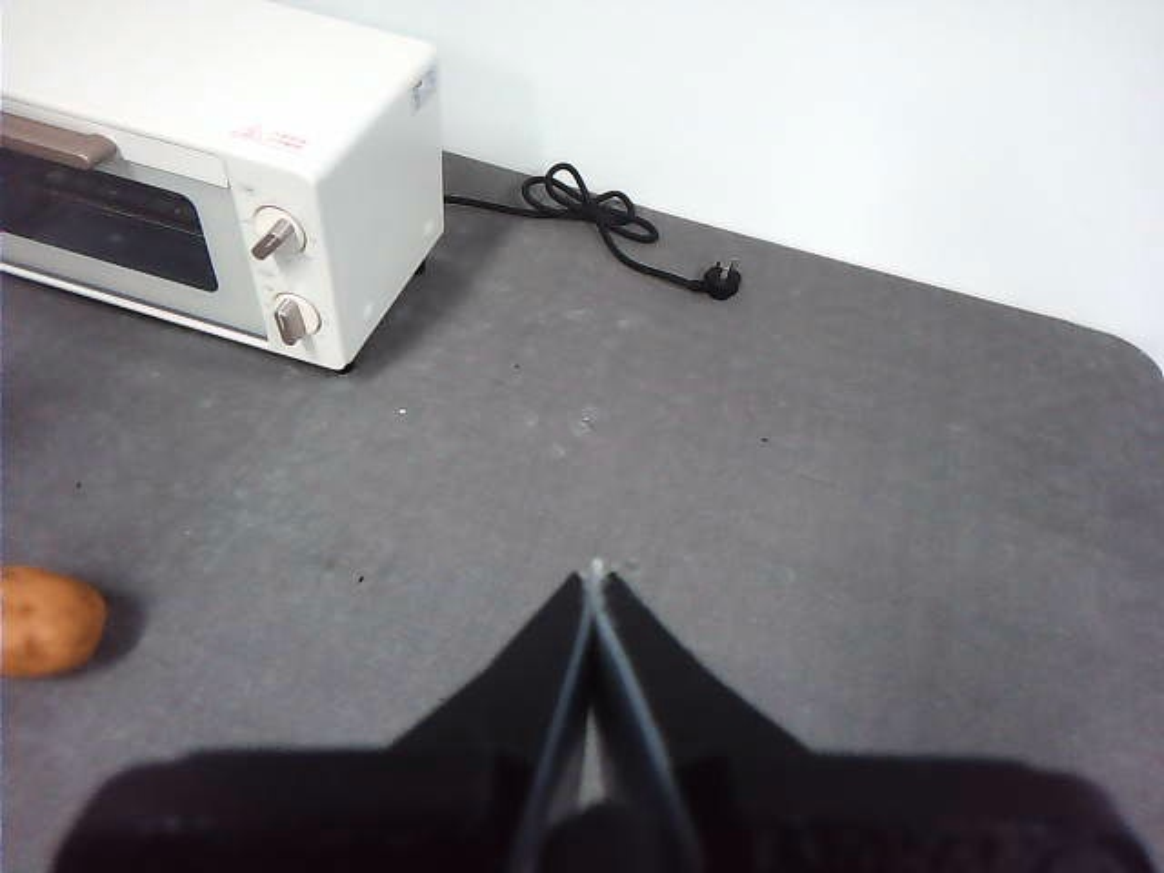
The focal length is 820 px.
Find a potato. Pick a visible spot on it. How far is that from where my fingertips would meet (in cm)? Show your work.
Where the fingertips would meet: pixel (596, 592), depth ~ 13.4 cm
Potato: pixel (55, 613), depth ~ 46.7 cm
Forward = object depth - fingertip depth = 46.7 - 13.4 = 33.3 cm
Right of the fingertips ~ -30.7 cm
Down from the fingertips ~ 7.6 cm
Total distance = sqrt(forward**2 + right**2 + down**2) = sqrt(33.3**2 + (-30.7)**2 + 7.6**2) = 45.9 cm
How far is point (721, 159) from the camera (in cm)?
83.6
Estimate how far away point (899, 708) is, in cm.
55.8
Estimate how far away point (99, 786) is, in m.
0.459
